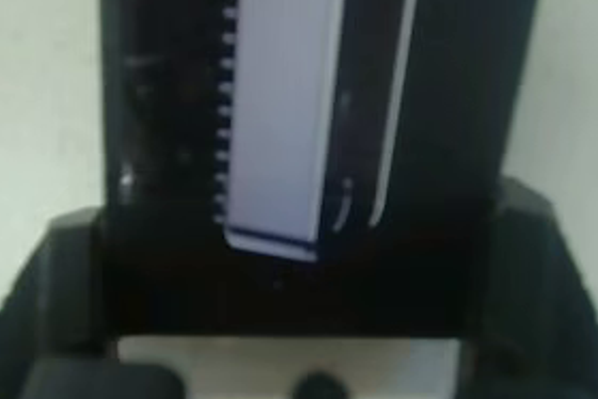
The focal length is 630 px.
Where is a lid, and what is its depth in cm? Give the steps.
Position in the image: (329, 3)
Edge pixels: (103, 25), (530, 25)
Size in the image = 530 - 103 = 427 px
Real size ≈ 6.0 cm
Depth = focal length × real size / size in the image = 630 × 6.0 / 427 = 8.9 cm
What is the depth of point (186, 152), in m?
0.091
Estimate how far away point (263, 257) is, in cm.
9.4
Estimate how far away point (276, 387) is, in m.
0.123
